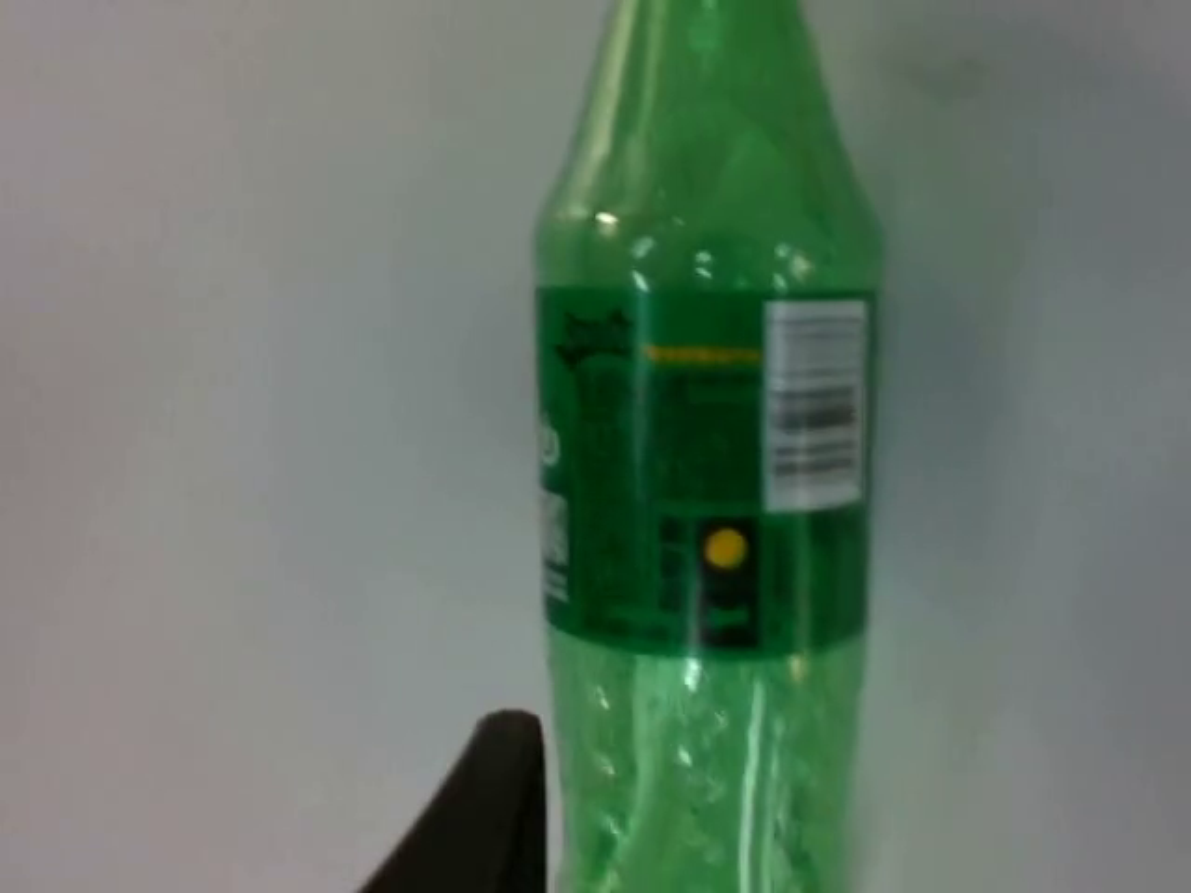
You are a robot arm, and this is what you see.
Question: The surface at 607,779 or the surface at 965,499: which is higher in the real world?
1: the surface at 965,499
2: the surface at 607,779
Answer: 2

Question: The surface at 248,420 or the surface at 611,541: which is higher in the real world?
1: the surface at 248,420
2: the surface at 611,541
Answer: 2

